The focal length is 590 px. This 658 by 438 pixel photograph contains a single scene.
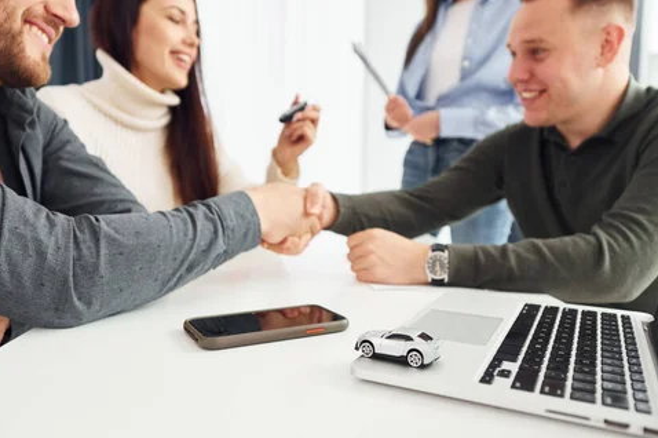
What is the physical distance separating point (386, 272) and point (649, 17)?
2257 mm

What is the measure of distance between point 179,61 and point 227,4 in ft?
7.20

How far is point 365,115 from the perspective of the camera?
3.89m

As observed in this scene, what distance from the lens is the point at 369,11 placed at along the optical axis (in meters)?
3.79

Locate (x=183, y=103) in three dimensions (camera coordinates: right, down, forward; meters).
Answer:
(-0.44, -0.35, 1.78)

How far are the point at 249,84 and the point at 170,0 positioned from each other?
7.03ft

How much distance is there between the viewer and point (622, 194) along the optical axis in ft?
3.57

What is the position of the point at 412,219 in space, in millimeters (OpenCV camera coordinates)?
(187, 2, 1351)

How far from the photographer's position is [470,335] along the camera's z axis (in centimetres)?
64

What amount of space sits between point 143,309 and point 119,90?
1.08 m

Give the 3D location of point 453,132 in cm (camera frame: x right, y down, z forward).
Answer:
(37, -26, 180)

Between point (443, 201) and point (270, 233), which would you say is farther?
point (443, 201)

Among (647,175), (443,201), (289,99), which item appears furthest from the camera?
(289,99)

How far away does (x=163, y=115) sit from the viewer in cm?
175

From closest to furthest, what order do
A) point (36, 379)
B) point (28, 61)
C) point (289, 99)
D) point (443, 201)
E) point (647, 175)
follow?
1. point (36, 379)
2. point (28, 61)
3. point (647, 175)
4. point (443, 201)
5. point (289, 99)

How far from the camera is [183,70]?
1.74 metres

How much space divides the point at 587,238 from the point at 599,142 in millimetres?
306

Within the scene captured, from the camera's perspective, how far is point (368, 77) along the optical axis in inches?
151

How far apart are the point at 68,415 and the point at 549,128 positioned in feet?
3.82

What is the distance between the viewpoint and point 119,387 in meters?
0.52

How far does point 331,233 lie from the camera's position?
1.47 metres

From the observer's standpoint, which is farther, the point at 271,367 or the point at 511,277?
the point at 511,277

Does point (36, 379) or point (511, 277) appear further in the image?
point (511, 277)
